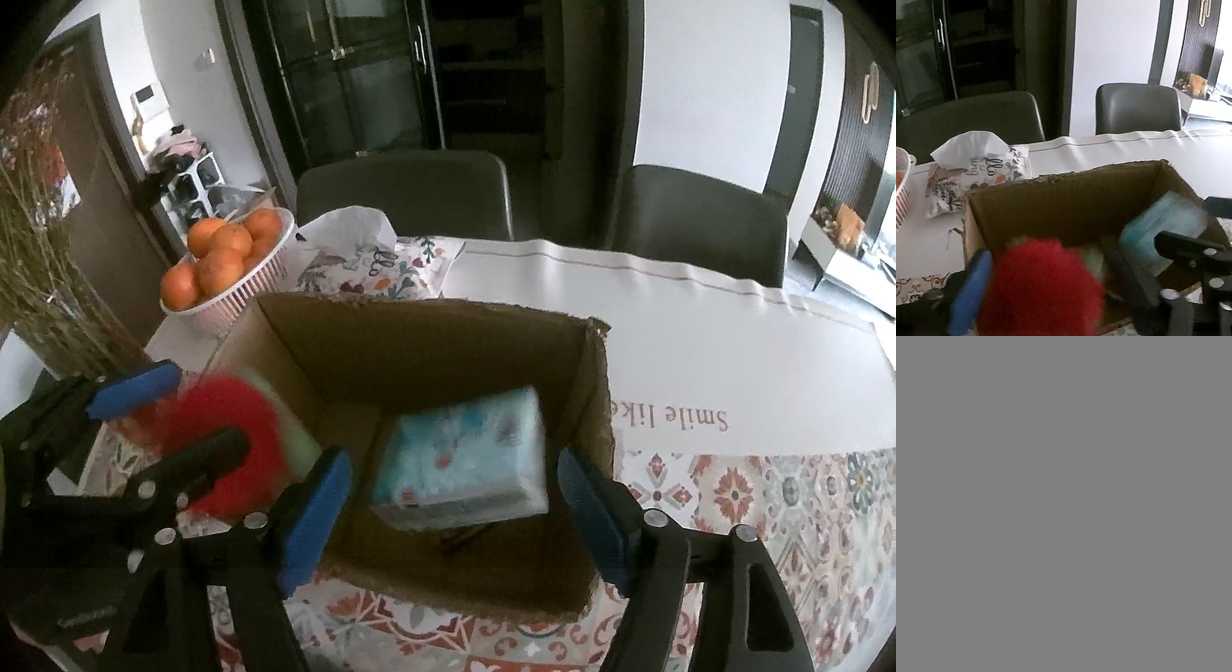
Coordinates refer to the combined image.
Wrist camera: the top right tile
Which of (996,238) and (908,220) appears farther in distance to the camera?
(908,220)

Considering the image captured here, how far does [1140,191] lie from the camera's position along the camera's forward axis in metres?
0.268

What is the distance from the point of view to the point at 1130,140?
570 mm

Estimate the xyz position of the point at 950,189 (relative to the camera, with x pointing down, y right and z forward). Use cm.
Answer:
(3.1, -19.0, 32.9)

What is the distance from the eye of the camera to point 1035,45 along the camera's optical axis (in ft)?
4.223

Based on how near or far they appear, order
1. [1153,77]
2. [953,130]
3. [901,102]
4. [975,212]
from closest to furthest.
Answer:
[975,212]
[953,130]
[901,102]
[1153,77]

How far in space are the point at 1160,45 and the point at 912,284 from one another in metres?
3.206

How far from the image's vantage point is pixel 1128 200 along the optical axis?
0.271 metres

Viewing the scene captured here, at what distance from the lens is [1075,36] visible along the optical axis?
3.664 feet

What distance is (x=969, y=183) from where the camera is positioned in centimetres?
33.7

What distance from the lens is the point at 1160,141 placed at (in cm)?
58.3

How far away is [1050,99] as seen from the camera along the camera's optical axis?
158.2 centimetres

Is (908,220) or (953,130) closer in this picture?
(908,220)

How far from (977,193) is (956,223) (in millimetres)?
191

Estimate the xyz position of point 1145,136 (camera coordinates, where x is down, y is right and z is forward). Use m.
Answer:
(-0.094, 0.233, 0.589)

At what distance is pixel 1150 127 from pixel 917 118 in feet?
2.230

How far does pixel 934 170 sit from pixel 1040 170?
0.224 metres
